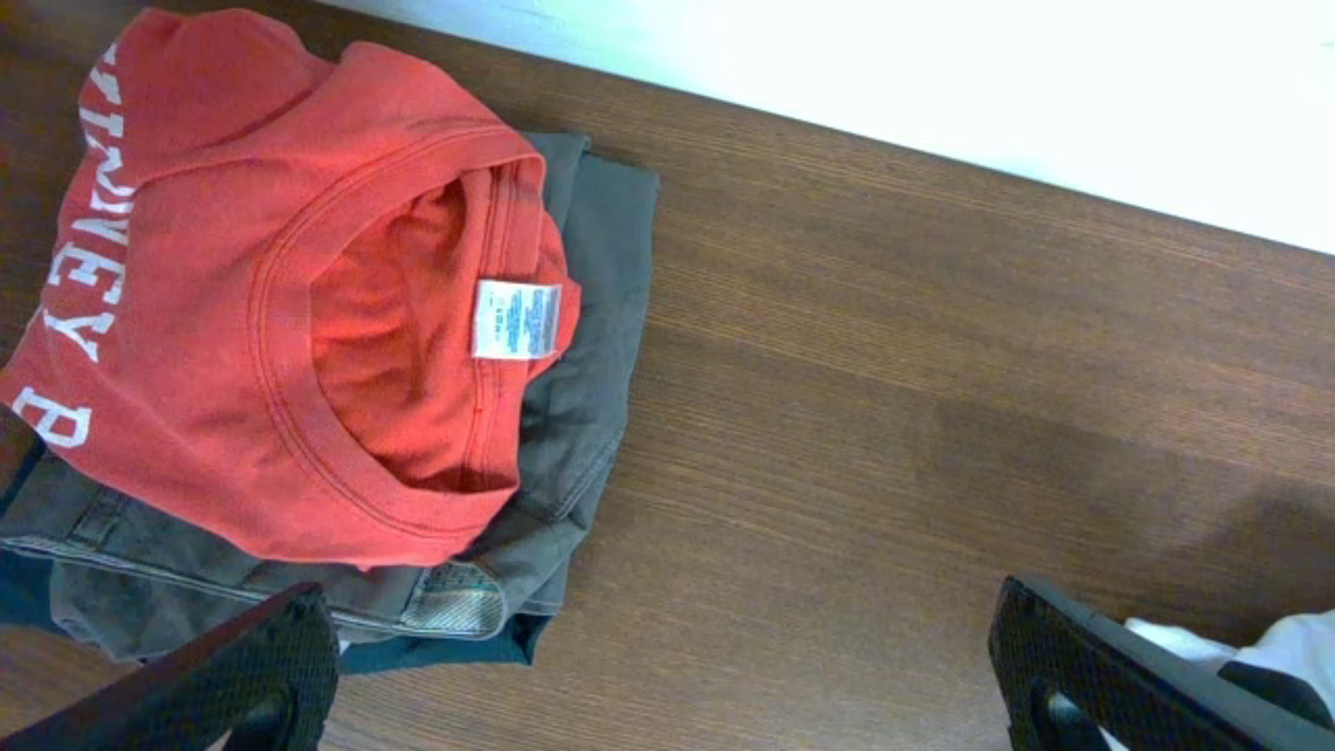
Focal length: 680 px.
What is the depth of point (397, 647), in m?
0.32
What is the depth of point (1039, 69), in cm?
33.3
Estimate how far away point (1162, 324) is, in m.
0.41
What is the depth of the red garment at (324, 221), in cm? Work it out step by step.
Real size ~ 22.5 cm
Edge pixels: (232, 542), (375, 47)
Apparent size = sqrt((375 - 232)**2 + (542 - 47)**2) = 515 px
Depth = focal length * real size / apparent size = 680 * 22.5 / 515 = 29.7 cm
